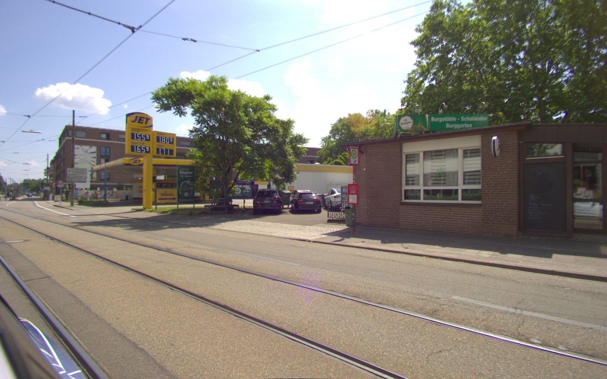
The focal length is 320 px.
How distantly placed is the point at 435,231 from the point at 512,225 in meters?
2.24

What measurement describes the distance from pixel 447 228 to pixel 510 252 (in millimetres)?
3349

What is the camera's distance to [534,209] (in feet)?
31.2

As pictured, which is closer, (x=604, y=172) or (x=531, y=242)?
(x=531, y=242)

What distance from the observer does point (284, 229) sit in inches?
508

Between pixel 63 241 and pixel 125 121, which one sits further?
pixel 125 121

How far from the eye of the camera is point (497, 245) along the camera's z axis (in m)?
8.42

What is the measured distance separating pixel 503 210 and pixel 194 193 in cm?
1923

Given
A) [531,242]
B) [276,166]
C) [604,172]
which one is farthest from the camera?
[276,166]

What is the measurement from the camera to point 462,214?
1055 cm

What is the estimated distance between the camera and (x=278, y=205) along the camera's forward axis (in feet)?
65.9

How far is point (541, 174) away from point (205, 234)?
11.1 m

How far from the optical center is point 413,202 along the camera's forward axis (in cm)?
1176

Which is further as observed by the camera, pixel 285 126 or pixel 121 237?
pixel 285 126

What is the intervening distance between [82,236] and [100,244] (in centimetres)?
233

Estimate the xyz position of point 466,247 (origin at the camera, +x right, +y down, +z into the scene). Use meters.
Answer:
(4.36, 1.51, 8.23)

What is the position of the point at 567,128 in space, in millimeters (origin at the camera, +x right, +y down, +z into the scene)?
(7630, -1661, 8961)

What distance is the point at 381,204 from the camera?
12.5 m

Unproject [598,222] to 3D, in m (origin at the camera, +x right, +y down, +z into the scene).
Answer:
(10.16, 1.12, 10.68)

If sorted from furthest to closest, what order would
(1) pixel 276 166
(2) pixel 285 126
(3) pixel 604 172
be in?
(1) pixel 276 166 → (2) pixel 285 126 → (3) pixel 604 172

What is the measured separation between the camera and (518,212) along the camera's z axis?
955cm

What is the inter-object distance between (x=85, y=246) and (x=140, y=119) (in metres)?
20.2

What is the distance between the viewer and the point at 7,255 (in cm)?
739
